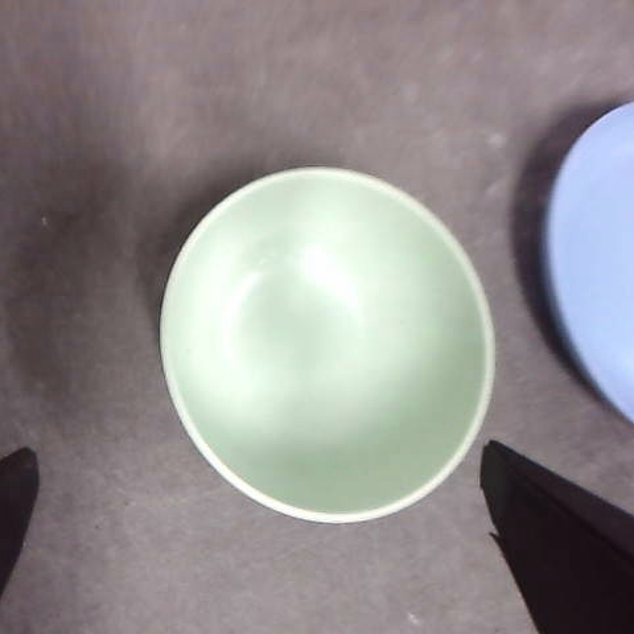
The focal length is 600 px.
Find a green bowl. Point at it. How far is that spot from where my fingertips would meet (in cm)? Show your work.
Where the fingertips would meet: at (267, 461), depth ≈ 12.3 cm
Green bowl: at (326, 330), depth ≈ 28.9 cm
Forward = object depth - fingertip depth = 28.9 - 12.3 = 16.6 cm
Right of the fingertips ≈ 3.0 cm
Down from the fingertips ≈ -2.3 cm
Distance = √(forward² + right² + down²) = √(16.6² + 3.0² + (-2.3)²) = 17.0 cm
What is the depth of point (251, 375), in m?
0.276
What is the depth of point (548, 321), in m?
0.323
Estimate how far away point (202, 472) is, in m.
0.264
